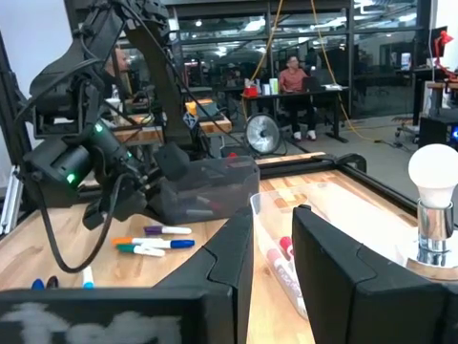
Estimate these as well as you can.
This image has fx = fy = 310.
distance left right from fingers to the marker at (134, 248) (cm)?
For the marker at (134, 248): 19.1 cm left.

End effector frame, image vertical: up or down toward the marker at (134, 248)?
Down from the camera's view.

